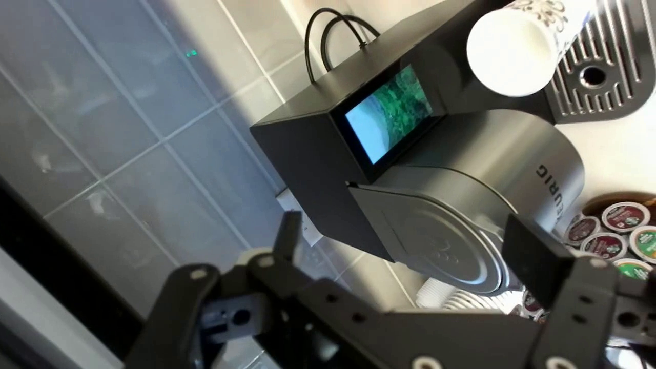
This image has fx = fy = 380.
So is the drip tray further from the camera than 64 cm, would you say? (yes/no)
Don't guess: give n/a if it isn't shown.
No.
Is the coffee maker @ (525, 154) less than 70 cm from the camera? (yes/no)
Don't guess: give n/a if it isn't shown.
Yes.
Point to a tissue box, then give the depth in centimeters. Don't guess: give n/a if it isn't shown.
n/a
